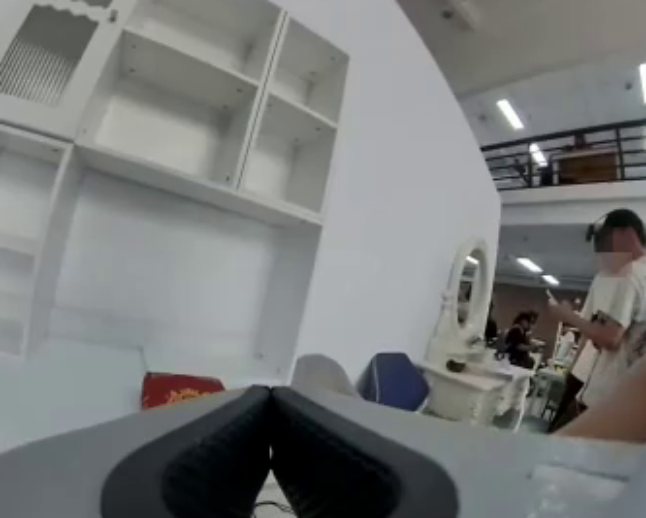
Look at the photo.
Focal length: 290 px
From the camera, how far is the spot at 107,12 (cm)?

Roughly 44.6 cm from the viewpoint.

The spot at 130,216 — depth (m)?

The camera is 0.760 m from the spot at 130,216.

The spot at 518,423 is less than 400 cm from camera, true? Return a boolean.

True

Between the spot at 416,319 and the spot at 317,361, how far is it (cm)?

About 73.8 cm apart.

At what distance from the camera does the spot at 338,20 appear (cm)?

The spot at 338,20 sits about 120.2 cm away.

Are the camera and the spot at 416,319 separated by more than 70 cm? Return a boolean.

True

